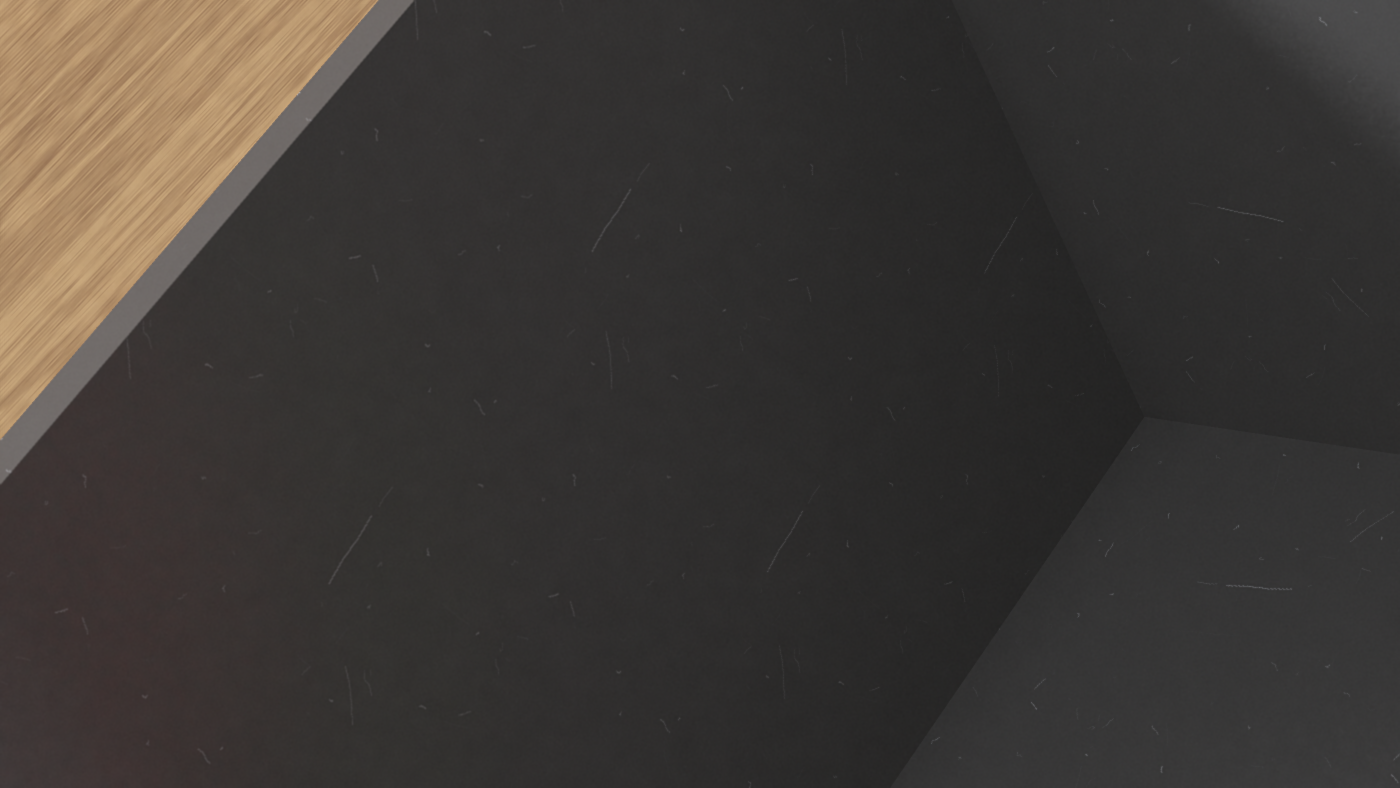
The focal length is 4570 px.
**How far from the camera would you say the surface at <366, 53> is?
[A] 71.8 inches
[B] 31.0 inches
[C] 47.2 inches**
[B] 31.0 inches

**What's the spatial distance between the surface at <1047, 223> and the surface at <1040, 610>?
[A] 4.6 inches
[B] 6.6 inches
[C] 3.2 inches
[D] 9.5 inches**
[C] 3.2 inches

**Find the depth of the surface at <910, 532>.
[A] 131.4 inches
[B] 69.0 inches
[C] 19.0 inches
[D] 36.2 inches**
[D] 36.2 inches

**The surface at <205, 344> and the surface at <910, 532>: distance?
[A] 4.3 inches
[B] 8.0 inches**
[B] 8.0 inches

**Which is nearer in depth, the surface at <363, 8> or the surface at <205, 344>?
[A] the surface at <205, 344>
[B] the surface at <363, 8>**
[A] the surface at <205, 344>

